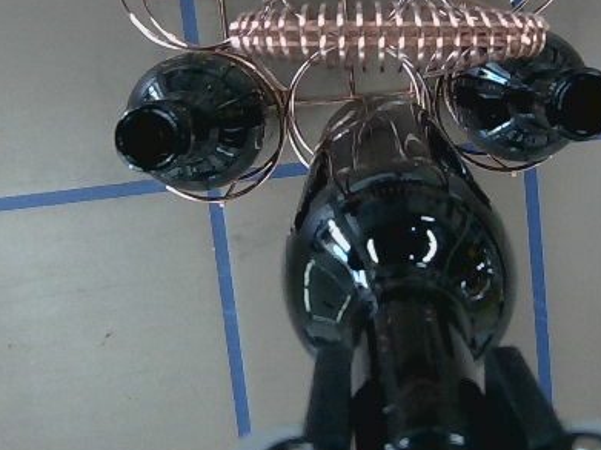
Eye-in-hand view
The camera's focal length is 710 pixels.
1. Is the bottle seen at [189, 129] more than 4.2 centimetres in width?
yes
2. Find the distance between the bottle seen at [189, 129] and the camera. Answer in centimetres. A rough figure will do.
27 centimetres
